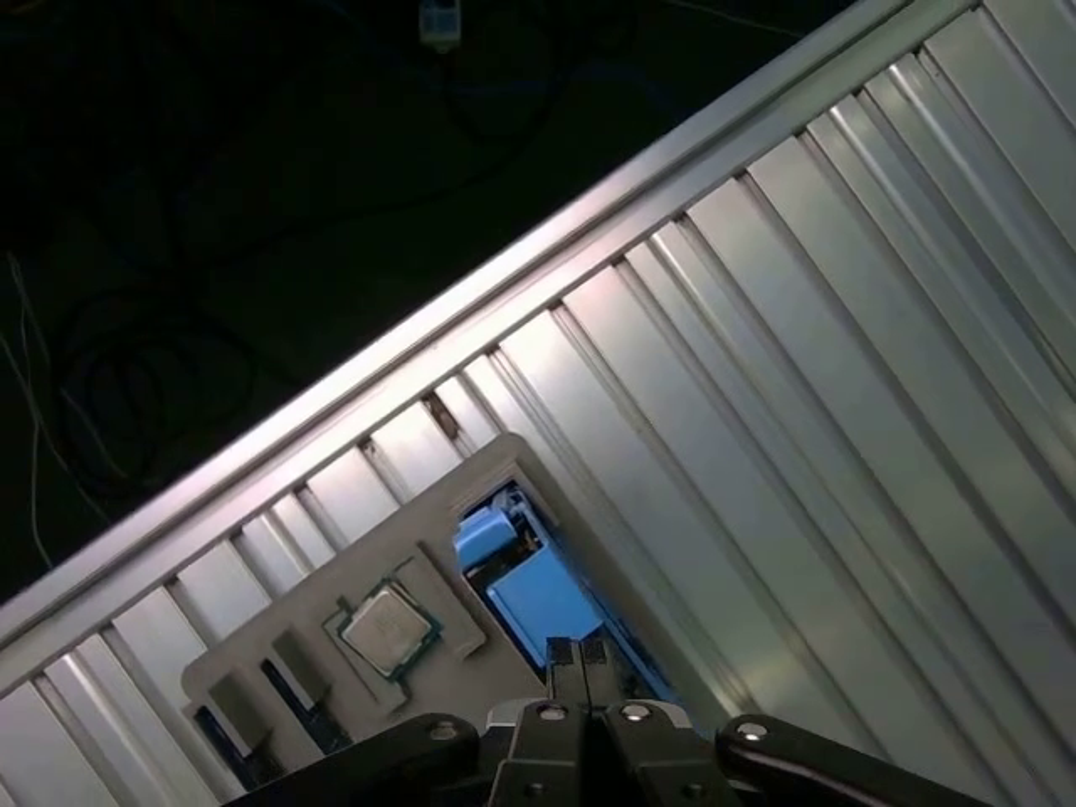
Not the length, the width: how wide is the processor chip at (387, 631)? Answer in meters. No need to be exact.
0.04
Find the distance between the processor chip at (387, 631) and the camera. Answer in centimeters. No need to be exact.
31
